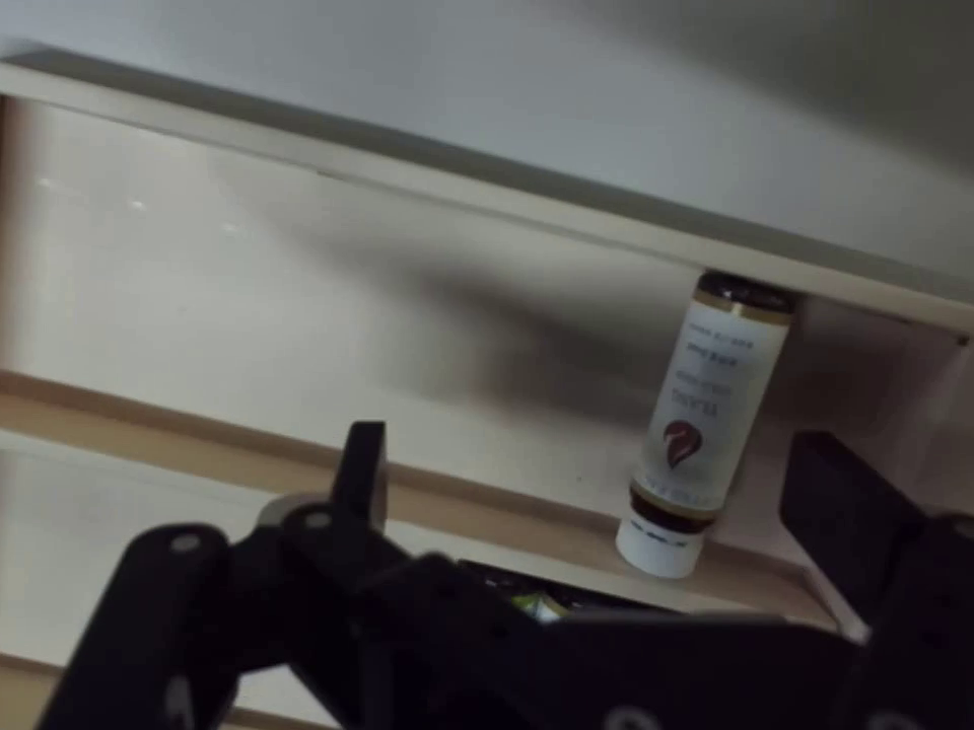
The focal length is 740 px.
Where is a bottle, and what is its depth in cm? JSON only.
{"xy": [742, 312], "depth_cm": 18.0}
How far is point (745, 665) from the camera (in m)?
0.088
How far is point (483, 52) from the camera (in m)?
0.188
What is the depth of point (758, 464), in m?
0.212
